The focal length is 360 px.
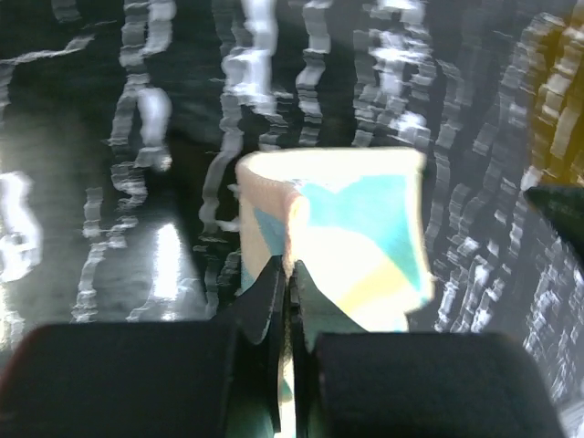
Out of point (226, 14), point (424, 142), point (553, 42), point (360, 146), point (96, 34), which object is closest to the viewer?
point (96, 34)

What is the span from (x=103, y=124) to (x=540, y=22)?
0.37 meters

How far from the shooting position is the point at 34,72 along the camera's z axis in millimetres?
155

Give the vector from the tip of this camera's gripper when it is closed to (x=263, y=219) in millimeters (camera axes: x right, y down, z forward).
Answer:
(-14, -21, 35)

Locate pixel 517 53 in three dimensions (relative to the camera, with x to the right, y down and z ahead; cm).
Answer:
(19.8, -14.9, 31.0)

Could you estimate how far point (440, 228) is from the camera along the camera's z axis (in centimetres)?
32.2

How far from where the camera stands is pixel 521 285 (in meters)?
0.43

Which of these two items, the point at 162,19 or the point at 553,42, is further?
the point at 553,42

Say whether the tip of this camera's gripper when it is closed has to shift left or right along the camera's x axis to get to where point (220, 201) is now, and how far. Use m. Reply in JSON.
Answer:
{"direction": "left", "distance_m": 0.042}

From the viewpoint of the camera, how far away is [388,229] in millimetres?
282

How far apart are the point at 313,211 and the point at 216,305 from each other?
9.0 centimetres

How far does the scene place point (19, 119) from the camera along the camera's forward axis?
0.16m

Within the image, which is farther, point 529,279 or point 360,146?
point 529,279

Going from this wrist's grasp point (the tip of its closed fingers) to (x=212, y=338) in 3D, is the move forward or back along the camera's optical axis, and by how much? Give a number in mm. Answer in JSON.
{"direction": "back", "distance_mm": 109}

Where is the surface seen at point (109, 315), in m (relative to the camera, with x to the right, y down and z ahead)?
(-0.104, 0.052, 0.199)

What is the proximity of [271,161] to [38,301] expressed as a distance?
146mm

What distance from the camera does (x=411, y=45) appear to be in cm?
25.1

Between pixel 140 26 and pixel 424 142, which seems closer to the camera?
pixel 140 26

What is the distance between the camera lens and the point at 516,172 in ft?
1.17

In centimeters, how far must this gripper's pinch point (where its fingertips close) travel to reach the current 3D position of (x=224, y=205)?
8.2

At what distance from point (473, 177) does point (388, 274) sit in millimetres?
125

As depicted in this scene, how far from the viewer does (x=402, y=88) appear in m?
0.26

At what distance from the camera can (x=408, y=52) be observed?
0.25 meters

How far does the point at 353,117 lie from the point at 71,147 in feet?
0.56

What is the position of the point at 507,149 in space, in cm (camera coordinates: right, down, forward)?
(20.7, -7.1, 34.0)

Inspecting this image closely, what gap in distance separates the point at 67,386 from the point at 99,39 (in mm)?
180

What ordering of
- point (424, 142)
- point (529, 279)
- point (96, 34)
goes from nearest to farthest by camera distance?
point (96, 34) < point (424, 142) < point (529, 279)
